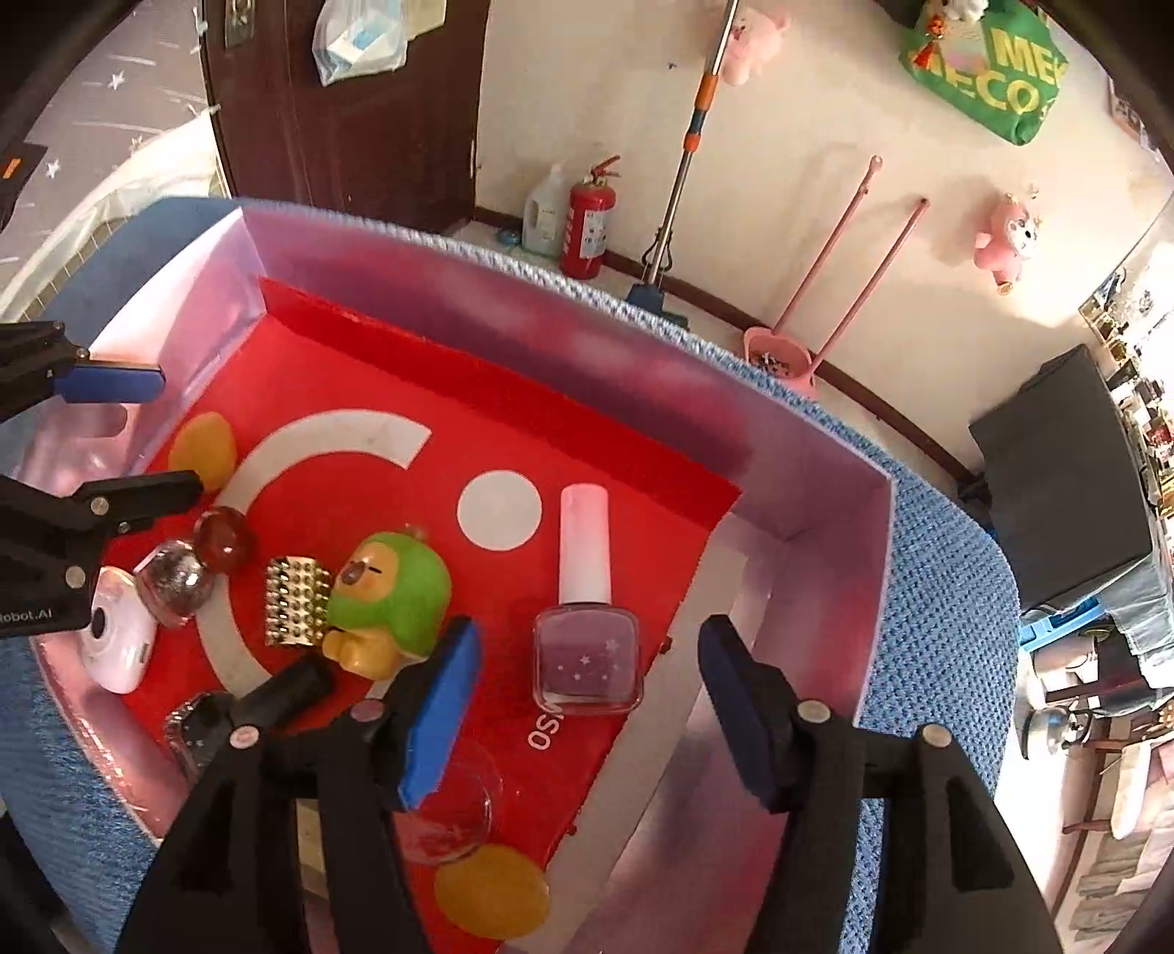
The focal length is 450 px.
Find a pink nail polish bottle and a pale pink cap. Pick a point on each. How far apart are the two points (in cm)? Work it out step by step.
Pink nail polish bottle: pixel (585, 641), depth: about 13.5 cm
Pale pink cap: pixel (585, 538), depth: about 15.2 cm
Gap in the image plane: about 3.1 cm
Depth gap = 15.2 - 13.5 = 1.7 cm
Straight-line distance = sqrt(gap in the image plane^2 + depth gap^2) = sqrt(3.1^2 + 1.7^2) = 3.5 cm
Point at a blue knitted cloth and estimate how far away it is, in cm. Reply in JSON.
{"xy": [943, 664], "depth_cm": 17.9}
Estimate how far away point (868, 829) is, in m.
0.140
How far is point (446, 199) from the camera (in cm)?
111.1
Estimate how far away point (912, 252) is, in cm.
76.3
